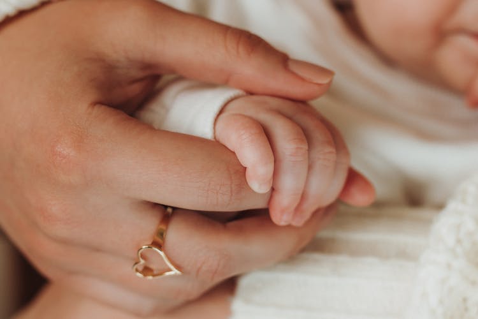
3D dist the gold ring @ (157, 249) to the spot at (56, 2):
77 millimeters
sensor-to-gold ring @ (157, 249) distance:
199 millimeters
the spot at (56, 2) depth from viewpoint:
224 millimeters
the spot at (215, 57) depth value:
206 millimeters
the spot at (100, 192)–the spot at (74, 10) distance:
53 millimeters
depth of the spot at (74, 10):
216 millimeters
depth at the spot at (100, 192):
198 millimeters
